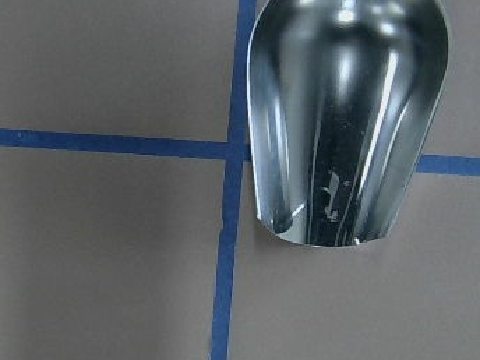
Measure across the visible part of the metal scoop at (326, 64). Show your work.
Actual span ≈ 9.4 cm
Edge pixels: (249, 64), (445, 64)
Span in the image = 445 - 249 = 196 px
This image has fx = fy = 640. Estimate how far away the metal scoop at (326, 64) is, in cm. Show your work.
Depth = focal length · actual span / span in the image = 640 · 9.4 / 196 = 30.7 cm
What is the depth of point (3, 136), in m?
0.378
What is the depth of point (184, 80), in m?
0.365
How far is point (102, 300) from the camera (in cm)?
37.3
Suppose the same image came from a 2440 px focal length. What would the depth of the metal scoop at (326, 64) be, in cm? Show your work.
Depth = focal length · actual span / span in the image = 2440 · 9.4 / 196 = 117.0 cm
